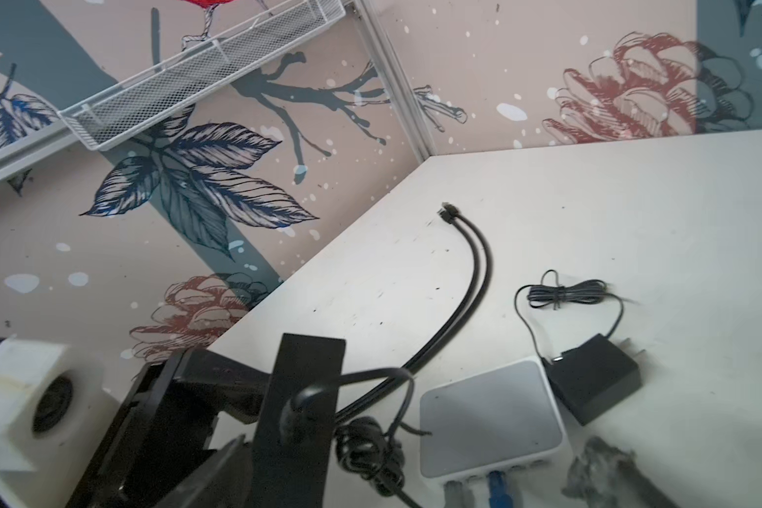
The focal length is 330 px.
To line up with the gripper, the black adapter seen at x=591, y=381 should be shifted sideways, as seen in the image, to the left.
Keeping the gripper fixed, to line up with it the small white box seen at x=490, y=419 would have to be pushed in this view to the left.
